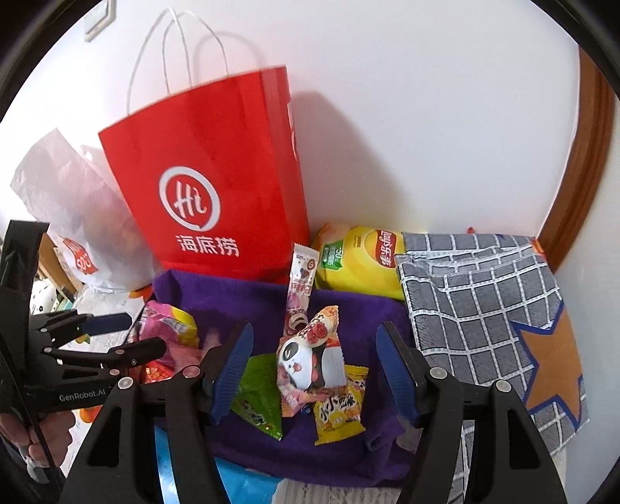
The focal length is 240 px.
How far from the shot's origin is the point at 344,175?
31.0 centimetres

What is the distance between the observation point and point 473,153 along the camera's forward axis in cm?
25.2

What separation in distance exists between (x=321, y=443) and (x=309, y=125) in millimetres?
350

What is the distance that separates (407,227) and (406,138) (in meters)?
0.142

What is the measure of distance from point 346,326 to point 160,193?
0.878 ft

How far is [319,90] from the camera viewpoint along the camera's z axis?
0.230 metres

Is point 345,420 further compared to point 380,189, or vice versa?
point 380,189

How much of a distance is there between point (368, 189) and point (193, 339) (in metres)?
0.294

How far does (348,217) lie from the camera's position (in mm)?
355

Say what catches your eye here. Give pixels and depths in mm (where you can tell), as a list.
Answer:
- white plastic bag [70,209]
- yellow chips bag [360,260]: 303 mm
- green packet [260,396]: 179 mm
- long pink stick packet [302,283]: 269 mm
- panda packet [310,361]: 151 mm
- grey checked fabric bag [488,306]: 243 mm

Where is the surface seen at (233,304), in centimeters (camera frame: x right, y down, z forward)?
(-11.0, 5.5, 30.7)

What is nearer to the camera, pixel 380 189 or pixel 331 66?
pixel 331 66

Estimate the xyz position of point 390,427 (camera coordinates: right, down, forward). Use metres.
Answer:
(0.065, 0.140, 0.163)

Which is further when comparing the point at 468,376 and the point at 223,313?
the point at 223,313

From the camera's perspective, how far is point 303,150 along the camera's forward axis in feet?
0.953

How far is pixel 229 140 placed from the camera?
6.81 inches

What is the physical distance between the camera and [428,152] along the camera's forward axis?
0.877 ft

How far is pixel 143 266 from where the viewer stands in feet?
1.058
